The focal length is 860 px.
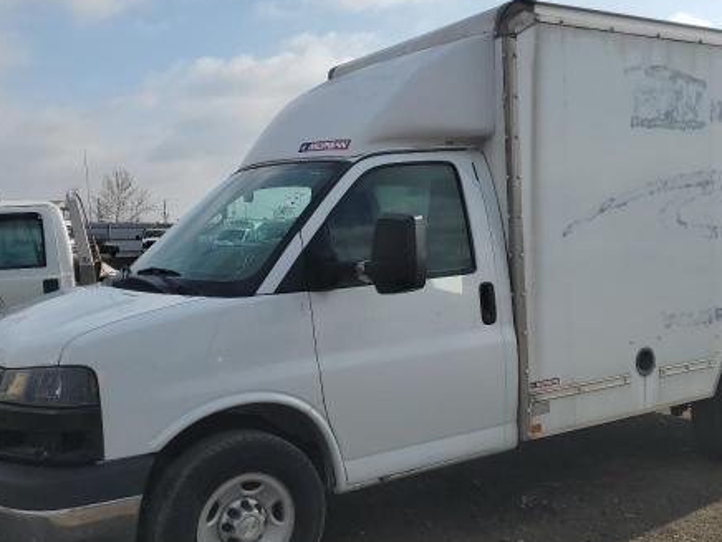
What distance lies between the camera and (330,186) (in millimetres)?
4354

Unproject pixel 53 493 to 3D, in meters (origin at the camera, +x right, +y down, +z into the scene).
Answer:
(-1.28, 0.93, 3.64)

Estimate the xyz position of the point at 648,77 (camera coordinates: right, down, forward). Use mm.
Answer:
(1782, -1203, 5238)

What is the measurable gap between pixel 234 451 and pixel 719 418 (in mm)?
3676

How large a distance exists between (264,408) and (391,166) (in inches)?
56.3

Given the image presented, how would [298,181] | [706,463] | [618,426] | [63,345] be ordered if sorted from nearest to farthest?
[63,345], [298,181], [706,463], [618,426]

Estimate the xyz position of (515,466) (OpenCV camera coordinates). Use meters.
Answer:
(1.13, 1.42, 6.13)

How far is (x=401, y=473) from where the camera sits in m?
4.44

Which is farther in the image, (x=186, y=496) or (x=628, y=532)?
(x=628, y=532)

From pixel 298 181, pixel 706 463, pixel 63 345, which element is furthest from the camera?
pixel 706 463

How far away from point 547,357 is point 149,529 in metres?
2.31

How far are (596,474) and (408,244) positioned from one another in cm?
295

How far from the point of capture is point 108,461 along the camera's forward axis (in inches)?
147

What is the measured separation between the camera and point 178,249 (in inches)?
190

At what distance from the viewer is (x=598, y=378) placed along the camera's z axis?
5.03 m

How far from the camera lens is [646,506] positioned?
530 cm

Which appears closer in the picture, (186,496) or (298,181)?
(186,496)

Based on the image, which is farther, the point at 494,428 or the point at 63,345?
the point at 494,428

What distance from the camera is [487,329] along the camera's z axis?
4.64 metres

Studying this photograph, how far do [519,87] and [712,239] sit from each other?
1.90 m

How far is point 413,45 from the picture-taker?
5273 millimetres

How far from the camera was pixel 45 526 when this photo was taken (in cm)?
364

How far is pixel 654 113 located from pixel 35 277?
6.44m
